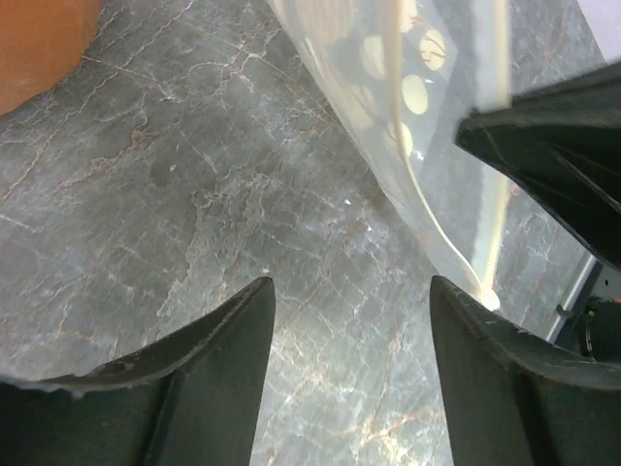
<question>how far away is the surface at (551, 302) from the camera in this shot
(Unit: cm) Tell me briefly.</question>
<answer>In this image, the depth of the surface at (551, 302) is roughly 36.8 cm.</answer>
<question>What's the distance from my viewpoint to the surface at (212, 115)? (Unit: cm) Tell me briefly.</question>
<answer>From the viewpoint of this photo, the surface at (212, 115) is 24.3 cm away.</answer>
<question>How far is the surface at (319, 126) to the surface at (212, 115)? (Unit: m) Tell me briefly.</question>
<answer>Taking depth into account, the surface at (319, 126) and the surface at (212, 115) are 0.068 m apart.</answer>
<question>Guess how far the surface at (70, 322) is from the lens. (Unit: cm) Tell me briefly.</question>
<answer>The depth of the surface at (70, 322) is 20.6 cm.</answer>
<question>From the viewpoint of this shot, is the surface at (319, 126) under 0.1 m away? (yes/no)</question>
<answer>no</answer>
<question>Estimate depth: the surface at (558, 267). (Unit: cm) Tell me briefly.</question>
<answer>The depth of the surface at (558, 267) is 37.7 cm.</answer>
